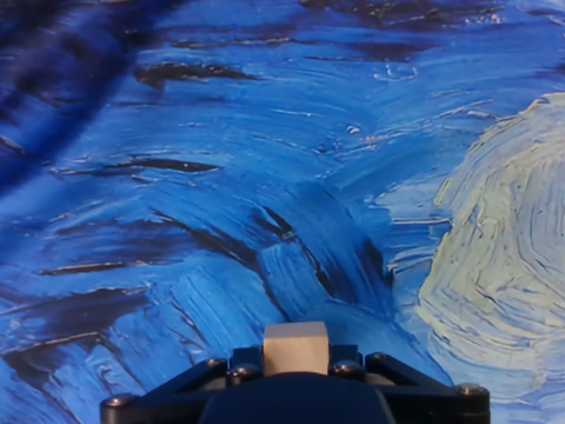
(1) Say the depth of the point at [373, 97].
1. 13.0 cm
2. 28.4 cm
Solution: 2
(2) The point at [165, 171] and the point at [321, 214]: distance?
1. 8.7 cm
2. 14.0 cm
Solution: 1
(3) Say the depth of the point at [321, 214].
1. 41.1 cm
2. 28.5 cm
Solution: 2
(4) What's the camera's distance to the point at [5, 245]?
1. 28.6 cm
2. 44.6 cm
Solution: 1
